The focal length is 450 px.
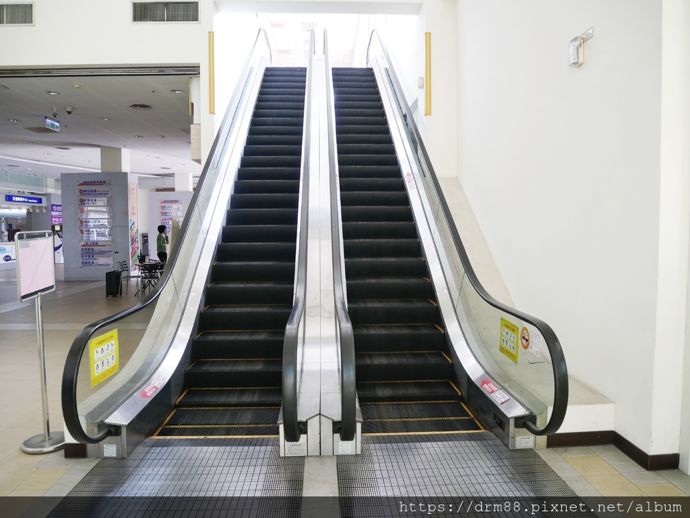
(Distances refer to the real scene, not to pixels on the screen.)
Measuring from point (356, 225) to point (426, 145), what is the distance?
1937mm

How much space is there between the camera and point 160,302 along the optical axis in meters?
3.63

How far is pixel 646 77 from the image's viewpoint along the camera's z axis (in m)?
2.75

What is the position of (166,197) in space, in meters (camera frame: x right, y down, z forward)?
(-6.44, -2.23, 16.27)

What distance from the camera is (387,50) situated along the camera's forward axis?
8.94 metres

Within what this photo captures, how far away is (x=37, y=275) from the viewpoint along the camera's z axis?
128 inches

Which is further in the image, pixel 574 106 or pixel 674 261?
pixel 574 106

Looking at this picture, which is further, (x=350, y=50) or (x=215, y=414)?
(x=350, y=50)

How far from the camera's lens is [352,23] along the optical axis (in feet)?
48.3

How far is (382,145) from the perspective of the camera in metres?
6.78

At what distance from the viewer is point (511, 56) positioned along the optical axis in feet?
14.9

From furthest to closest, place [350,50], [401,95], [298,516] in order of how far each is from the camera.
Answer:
[350,50] → [401,95] → [298,516]

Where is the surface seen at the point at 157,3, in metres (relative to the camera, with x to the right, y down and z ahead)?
(-2.37, -3.23, 5.70)

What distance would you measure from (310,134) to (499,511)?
5130 mm

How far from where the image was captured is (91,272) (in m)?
12.6

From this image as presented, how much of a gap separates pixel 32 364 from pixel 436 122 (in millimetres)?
5819

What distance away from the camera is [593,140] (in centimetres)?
324

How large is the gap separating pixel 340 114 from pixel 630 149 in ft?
18.1

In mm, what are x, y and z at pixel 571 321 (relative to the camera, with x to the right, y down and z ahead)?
(1784, 494, 3564)

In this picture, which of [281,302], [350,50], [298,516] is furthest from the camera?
[350,50]

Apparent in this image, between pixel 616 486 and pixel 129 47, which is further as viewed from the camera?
pixel 129 47

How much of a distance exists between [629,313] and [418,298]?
6.81 feet

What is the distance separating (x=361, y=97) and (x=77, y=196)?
877cm
